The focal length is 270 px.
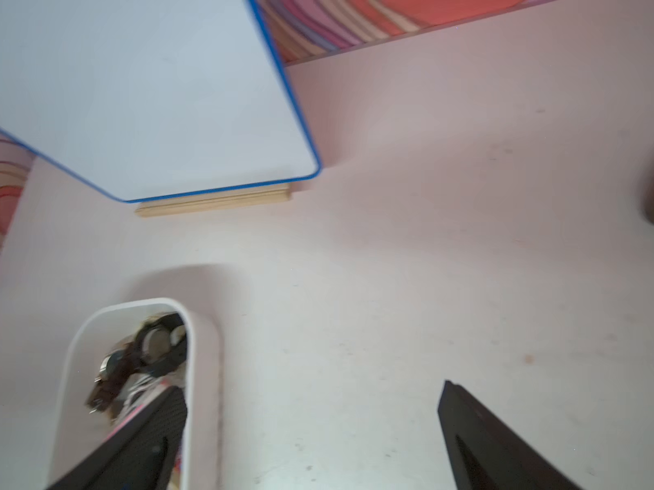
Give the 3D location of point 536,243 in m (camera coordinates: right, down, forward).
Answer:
(0.201, -0.001, 0.270)

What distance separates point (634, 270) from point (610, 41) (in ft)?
0.797

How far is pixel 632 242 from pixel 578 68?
0.189 m

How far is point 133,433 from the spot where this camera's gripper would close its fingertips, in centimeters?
5.4

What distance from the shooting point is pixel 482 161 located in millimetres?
306

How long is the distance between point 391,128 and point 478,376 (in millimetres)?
270

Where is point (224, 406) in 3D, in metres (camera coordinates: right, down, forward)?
(-0.112, 0.163, 0.295)

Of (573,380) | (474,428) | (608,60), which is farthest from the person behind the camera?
(608,60)

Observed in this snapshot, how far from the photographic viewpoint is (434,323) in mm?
271

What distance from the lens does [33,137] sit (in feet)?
0.882

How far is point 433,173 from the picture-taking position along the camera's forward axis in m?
0.316

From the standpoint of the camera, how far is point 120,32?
0.188 metres

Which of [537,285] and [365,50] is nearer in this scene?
[537,285]

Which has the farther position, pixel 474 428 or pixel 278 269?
pixel 278 269

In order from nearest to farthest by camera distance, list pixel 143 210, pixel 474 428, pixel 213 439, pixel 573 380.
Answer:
pixel 474 428
pixel 573 380
pixel 213 439
pixel 143 210

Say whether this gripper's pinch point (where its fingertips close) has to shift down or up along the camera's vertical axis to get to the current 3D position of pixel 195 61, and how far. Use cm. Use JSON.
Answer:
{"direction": "up", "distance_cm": 18.0}

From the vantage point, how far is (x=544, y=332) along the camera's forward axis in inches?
9.77

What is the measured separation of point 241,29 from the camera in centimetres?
18.6

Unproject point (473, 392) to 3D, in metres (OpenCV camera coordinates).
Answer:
(0.129, 0.121, 0.247)

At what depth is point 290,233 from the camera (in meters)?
0.338

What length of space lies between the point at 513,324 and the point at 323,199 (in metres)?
0.228

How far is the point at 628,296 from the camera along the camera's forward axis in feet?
0.794

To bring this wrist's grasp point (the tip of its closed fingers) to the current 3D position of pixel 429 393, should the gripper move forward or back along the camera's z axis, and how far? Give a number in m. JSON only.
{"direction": "forward", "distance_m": 0.160}

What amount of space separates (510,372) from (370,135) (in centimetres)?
27.8

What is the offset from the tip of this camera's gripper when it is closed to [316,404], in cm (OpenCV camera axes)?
(-0.9, 9.8, 17.9)

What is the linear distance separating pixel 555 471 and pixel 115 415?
0.377 meters

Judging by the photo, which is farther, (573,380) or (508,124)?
(508,124)
